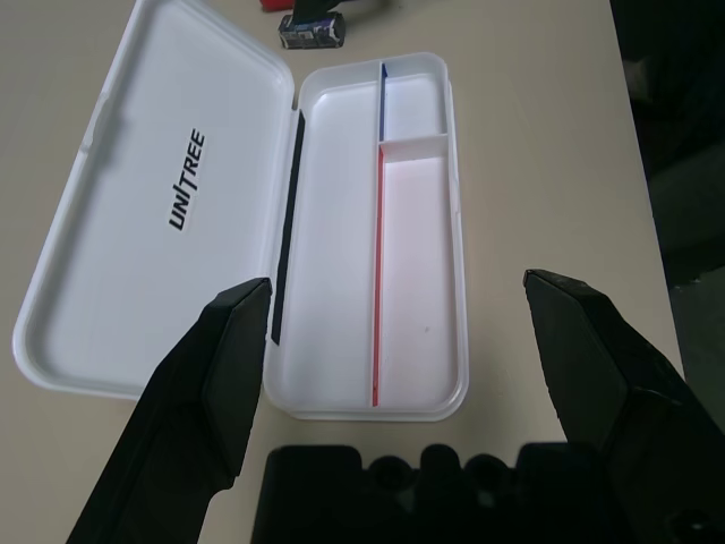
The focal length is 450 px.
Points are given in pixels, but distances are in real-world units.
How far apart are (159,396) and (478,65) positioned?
271 mm

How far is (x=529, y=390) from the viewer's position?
0.667 ft

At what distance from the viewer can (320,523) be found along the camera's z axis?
0.198 ft

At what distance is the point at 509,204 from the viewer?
23.8 cm

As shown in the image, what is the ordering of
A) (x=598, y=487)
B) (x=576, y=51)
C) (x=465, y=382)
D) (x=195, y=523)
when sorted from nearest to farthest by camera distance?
(x=598, y=487)
(x=195, y=523)
(x=465, y=382)
(x=576, y=51)

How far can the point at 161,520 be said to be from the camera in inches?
2.80

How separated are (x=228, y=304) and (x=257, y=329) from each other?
0.048 feet

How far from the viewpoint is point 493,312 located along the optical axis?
21.9 centimetres

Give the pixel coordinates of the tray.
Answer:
(385, 238)

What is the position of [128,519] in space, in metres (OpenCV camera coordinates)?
(-0.033, 0.035, 0.063)

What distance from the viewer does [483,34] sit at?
28.4 cm

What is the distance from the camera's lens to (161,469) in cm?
7.2

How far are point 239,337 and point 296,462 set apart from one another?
3.9cm

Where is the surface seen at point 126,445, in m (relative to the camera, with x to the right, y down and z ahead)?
(-0.037, 0.027, 0.069)

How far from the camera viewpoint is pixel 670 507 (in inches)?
2.69

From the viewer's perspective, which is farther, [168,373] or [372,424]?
[372,424]

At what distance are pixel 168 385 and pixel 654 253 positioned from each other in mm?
224

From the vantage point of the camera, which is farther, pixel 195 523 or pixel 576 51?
pixel 576 51
